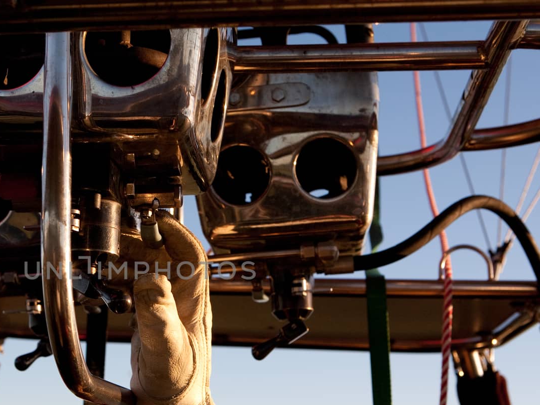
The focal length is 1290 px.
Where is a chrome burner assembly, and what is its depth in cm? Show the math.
Location: (296, 182)
Opposite edges: (262, 356), (325, 30)
Size in pixels = sqrt((325 - 262)^2 + (356 - 30)^2) = 332 px
Actual size: about 39.4 cm
Distance = focal length * actual size / size in pixels = 1290 * 39.4 / 332 = 153.1 cm
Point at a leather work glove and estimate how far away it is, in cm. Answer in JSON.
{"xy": [171, 345], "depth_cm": 115.7}
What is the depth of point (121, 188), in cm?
111.2
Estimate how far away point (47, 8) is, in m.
0.85
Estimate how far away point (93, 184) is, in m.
1.09
